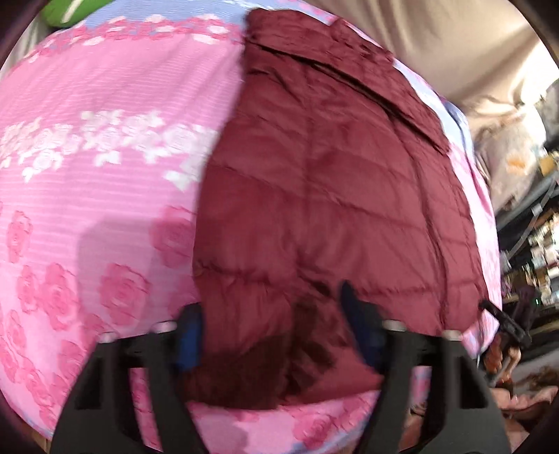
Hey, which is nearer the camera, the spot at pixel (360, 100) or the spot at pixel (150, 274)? spot at pixel (150, 274)
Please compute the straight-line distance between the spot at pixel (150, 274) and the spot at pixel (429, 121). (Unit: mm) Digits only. 571
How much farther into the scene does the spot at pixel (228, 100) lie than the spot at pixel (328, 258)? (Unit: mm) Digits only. 25
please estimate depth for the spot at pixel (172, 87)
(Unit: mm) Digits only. 146
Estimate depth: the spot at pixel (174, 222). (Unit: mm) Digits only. 120
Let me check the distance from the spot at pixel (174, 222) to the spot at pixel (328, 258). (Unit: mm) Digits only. 103
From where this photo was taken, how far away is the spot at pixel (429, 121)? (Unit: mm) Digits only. 368
